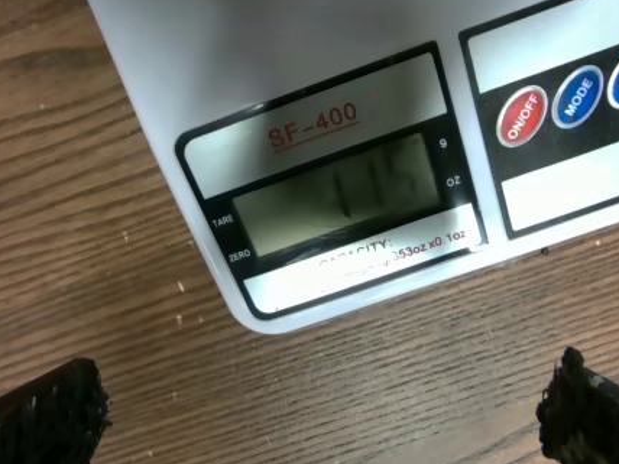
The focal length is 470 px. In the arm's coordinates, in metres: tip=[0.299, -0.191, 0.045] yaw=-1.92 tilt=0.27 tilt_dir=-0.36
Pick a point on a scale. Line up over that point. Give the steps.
Scale: at (405, 127)
Spot straight below the gripper: (331, 314)
Gap right in the picture ~ 0.018 m
Gap up in the picture ~ 0.052 m
Picture right, in the arm's axes = (cos(yaw), sin(yaw)) = (cos(-1.92), sin(-1.92)) = (-0.342, -0.940)
Picture up, in the arm's axes = (-sin(yaw), cos(yaw)) = (0.940, -0.342)
Move = gap right * picture right + gap up * picture up = 0.018 * (-0.342, -0.940) + 0.052 * (0.940, -0.342) = (0.043, -0.035) m
Goal = tip + move = (0.299, -0.191) + (0.043, -0.035) = (0.342, -0.226) m
Distance to move = sqrt(0.043**2 + (-0.035)**2) = 0.055 m
Lined up to begin with (within 0.02 m)? 0.055 >= 0.02, so no
